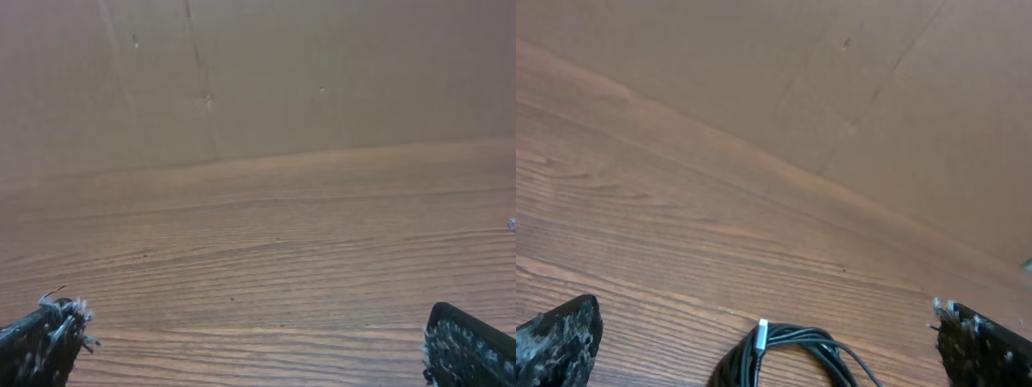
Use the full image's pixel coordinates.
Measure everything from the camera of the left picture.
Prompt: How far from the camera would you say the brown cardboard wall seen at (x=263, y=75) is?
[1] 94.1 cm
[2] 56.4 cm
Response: [2]

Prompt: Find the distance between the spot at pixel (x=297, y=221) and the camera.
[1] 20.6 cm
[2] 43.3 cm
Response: [2]

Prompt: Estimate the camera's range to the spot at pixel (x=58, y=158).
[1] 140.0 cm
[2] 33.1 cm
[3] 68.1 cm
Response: [3]

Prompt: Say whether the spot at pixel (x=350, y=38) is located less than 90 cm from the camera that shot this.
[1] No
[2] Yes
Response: [2]

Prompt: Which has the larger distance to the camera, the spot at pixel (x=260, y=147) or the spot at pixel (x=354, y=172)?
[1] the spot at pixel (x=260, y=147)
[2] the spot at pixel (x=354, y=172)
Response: [1]

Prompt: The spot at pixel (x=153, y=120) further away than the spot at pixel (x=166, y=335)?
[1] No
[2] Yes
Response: [2]

